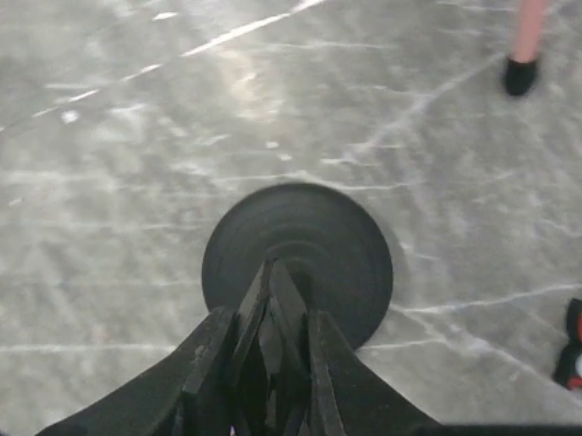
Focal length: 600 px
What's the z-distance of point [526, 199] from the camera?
14 inches

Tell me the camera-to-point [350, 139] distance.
14 inches

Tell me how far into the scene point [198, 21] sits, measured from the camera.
14 inches

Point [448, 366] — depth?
14 inches

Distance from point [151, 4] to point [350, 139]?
6 inches

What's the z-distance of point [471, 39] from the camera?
14 inches

